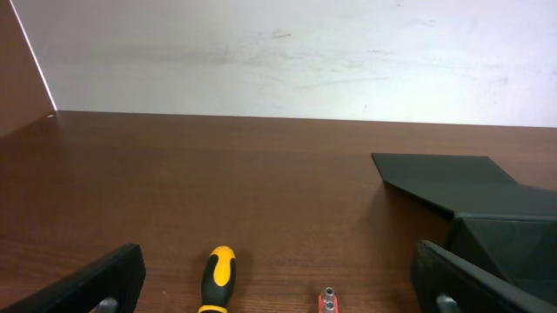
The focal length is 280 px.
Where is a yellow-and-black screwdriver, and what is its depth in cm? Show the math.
Pixel: (219, 274)
Opposite edges: (203, 278), (234, 283)
Span in pixels = √((234 - 203)² + (283 - 278)²) = 31 px
Actual span ≈ 2.7 cm
Distance = focal length · actual span / span in pixels = 280 · 2.7 / 31 = 24.4 cm
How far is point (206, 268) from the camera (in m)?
0.258
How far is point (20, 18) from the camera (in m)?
0.557
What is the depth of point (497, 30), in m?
0.522
